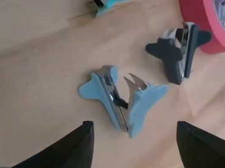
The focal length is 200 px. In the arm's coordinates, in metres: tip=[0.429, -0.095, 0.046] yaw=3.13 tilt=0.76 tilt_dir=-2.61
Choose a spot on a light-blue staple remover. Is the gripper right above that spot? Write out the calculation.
Light-blue staple remover: at (122, 100)
Going straight down, the gripper lands at: (94, 124)
Error right in the image ≈ 0.016 m
Error up in the image ≈ 0.017 m
Image right, in the arm's axes = (cos(yaw), sin(yaw)) = (cos(3.13), sin(3.13)) = (-1.000, 0.012)
Image up, in the arm's axes = (-sin(yaw), cos(yaw)) = (-0.012, -1.000)
Move = error right × image right + error up × image up = 0.016 × (-1.000, 0.012) + 0.017 × (-0.012, -1.000) = (-0.016, -0.017) m
Target = tip + move = (0.429, -0.095) + (-0.016, -0.017) = (0.413, -0.112) m
Distance to move = √((-0.016)² + (-0.017)²) = 0.023 m
Lined up (within 0.02 m)? 0.023 ≥ 0.02, so no
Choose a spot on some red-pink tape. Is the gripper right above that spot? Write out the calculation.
Red-pink tape: at (214, 19)
Going straight down, the gripper lands at: (94, 124)
Error right in the image ≈ 0.120 m
Error up in the image ≈ 0.099 m
Image right, in the arm's axes = (cos(yaw), sin(yaw)) = (cos(3.13), sin(3.13)) = (-1.000, 0.012)
Image up, in the arm's axes = (-sin(yaw), cos(yaw)) = (-0.012, -1.000)
Move = error right × image right + error up × image up = 0.120 × (-1.000, 0.012) + 0.099 × (-0.012, -1.000) = (-0.121, -0.098) m
Target = tip + move = (0.429, -0.095) + (-0.121, -0.098) = (0.308, -0.193) m
Distance to move = √((-0.121)² + (-0.098)²) = 0.156 m
Lined up (within 0.02 m)? 0.156 ≥ 0.02, so no
